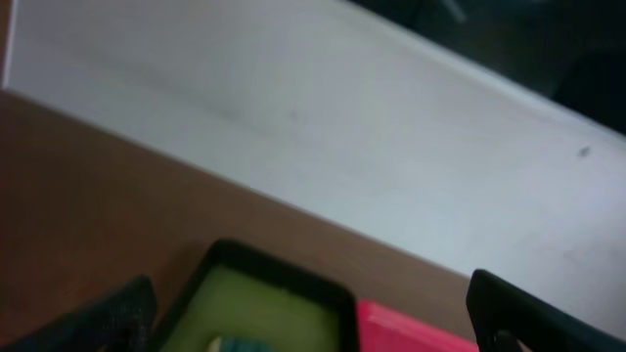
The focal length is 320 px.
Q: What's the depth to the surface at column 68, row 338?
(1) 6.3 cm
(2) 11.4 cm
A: (1) 6.3 cm
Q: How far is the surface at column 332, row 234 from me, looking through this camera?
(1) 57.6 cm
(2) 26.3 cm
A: (1) 57.6 cm
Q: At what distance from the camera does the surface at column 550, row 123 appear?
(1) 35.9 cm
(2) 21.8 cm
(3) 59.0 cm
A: (3) 59.0 cm
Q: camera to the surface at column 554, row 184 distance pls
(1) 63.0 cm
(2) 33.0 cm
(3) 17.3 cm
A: (1) 63.0 cm
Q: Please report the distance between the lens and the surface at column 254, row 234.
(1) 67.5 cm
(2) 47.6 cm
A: (2) 47.6 cm
